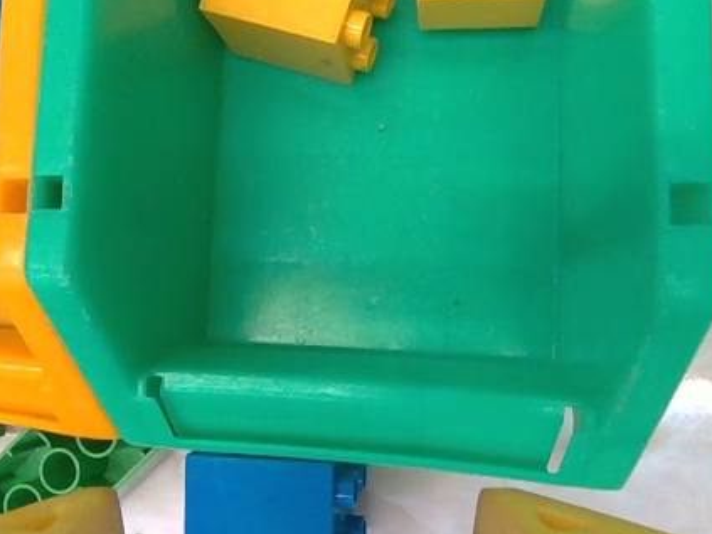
So how far away from us is the spot at column 655, row 506 in this picture, in centimeters? Just the number.
Answer: 17.9
Does the blue brick near column 270, row 519 lie beyond 10 cm of the camera? Return a boolean.
Answer: true
how far is the spot at column 584, row 83 from the spot at column 445, row 462 in real life
I need it in centimeters. Just the number.
Answer: 9.3
which one is more distant the spot at column 34, row 275 or the spot at column 552, row 12
Answer: spot at column 552, row 12
Who is nearer to the camera, the spot at column 41, row 405 or the spot at column 603, row 51?
Answer: spot at column 603, row 51
What's the distance from my viewpoint to the spot at column 584, row 83, in centimeters? Just the number.
Answer: 15.9
The spot at column 552, row 12 to the blue brick near column 270, row 519, how far, in centimeters? Just the number.
Answer: 15.4
